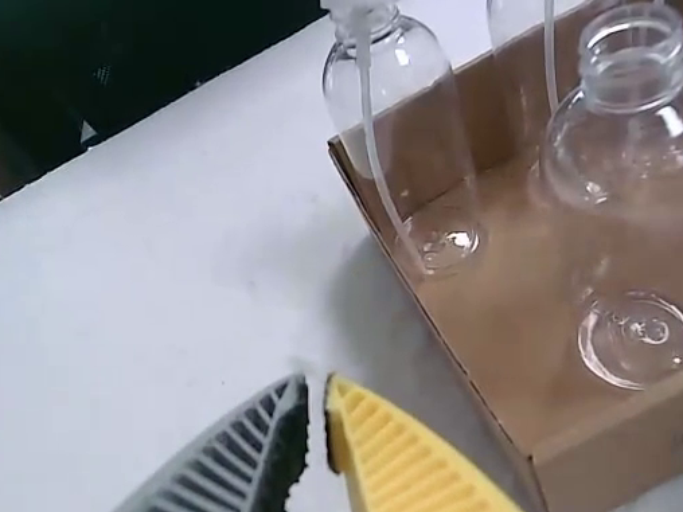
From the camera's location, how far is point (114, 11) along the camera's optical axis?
56.9 cm

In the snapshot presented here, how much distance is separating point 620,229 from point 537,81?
0.084 m

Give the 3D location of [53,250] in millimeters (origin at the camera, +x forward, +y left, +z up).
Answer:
(394, 185, 3)

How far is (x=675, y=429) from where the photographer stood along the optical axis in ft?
0.506

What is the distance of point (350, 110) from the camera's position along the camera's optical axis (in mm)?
212

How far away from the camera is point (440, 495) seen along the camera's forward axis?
98mm

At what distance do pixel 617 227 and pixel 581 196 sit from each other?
0.014m

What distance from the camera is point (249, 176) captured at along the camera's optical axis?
37.4 cm

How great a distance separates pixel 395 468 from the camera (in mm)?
106

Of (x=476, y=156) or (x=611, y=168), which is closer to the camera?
(x=611, y=168)

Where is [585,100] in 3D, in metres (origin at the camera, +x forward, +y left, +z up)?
(0.142, -0.057, 0.036)

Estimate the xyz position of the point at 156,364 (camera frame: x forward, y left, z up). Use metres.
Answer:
(0.290, 0.088, -0.052)

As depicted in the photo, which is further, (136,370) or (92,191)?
(92,191)

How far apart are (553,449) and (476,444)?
6.9 cm

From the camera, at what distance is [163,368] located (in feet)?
0.939

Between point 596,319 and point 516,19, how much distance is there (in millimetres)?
108

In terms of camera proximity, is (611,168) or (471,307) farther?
(471,307)

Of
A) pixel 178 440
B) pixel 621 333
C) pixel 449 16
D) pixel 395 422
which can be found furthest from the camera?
pixel 449 16

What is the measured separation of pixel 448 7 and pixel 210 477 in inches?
15.84

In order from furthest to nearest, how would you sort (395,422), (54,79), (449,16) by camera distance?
(54,79) > (449,16) > (395,422)

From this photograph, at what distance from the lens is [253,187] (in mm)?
365

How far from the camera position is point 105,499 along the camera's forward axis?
246mm

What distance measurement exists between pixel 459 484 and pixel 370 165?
0.460ft
